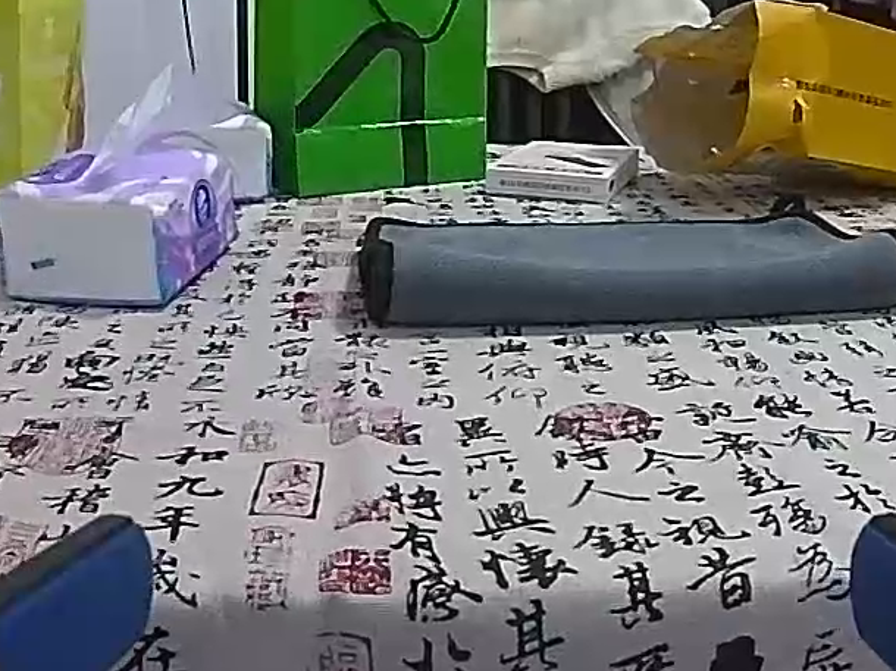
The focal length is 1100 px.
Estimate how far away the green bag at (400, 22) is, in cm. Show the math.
Physical size ≈ 18.9 cm
Endpoints: (254, 20), (486, 24)
Size in the image = √((486 − 254)² + (24 − 20)²) = 232 px
Distance from the camera = focal length × physical size / size in the image = 1100 × 18.9 / 232 = 89.6 cm
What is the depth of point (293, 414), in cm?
43.6
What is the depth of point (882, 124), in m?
0.832
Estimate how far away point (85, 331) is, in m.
0.524
